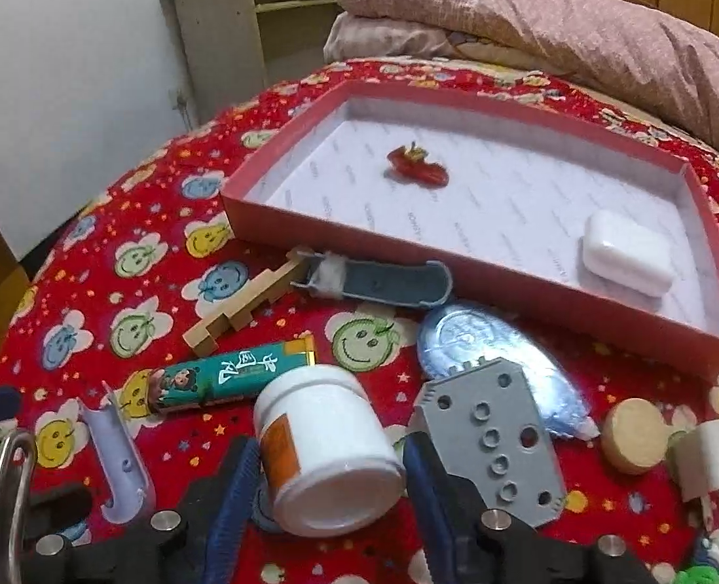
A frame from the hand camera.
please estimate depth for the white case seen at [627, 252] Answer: Around 17.2 centimeters.
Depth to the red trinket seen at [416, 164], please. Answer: Around 24.5 centimeters.
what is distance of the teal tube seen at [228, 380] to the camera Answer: Around 15.7 centimeters.
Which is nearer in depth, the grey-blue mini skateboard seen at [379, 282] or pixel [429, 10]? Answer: The grey-blue mini skateboard seen at [379, 282].
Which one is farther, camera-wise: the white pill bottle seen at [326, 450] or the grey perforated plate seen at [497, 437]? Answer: The grey perforated plate.
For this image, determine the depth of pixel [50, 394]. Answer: Around 16.6 centimeters.
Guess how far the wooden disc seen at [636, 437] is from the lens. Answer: Around 12.5 centimeters.
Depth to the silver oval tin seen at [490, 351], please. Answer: Around 15.3 centimeters.
